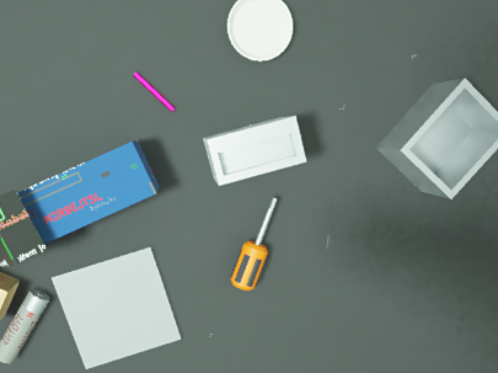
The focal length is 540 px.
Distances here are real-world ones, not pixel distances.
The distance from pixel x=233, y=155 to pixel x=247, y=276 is 11 centimetres.
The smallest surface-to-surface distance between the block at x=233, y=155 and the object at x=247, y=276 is 3 centimetres.
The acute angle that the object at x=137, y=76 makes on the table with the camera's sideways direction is 43°.
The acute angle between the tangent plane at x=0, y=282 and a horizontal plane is 89°.
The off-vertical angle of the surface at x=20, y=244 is 55°.
